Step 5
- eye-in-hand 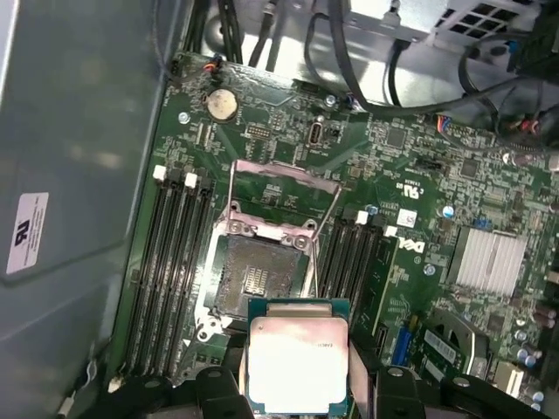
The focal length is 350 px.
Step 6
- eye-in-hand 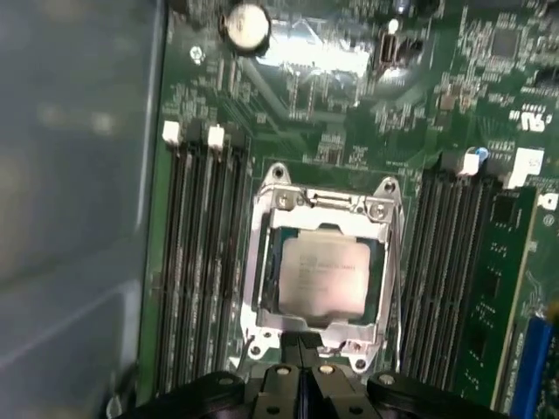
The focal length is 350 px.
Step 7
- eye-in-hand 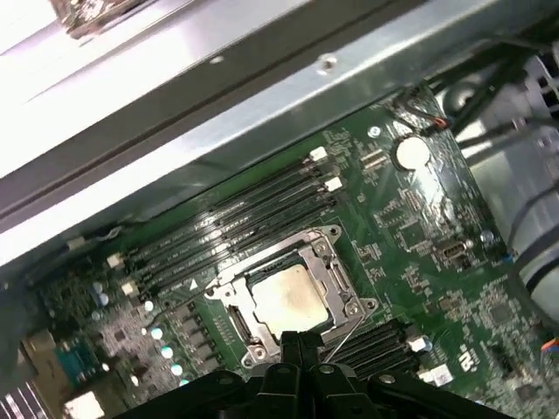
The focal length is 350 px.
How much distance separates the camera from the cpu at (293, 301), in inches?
9.1 inches
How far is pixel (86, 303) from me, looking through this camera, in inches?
9.8 inches
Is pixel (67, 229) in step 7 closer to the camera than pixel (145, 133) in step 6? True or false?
True
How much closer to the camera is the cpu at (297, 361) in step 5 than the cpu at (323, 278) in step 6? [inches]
0.9 inches
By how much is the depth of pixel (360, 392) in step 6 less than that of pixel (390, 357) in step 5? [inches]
6.4 inches
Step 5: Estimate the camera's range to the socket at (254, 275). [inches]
9.6 inches
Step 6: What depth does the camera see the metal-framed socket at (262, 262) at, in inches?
7.0 inches
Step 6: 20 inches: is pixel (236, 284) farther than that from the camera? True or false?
False
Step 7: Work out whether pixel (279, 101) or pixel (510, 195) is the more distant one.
Pixel (510, 195)
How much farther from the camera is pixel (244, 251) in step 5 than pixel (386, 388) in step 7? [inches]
5.4 inches
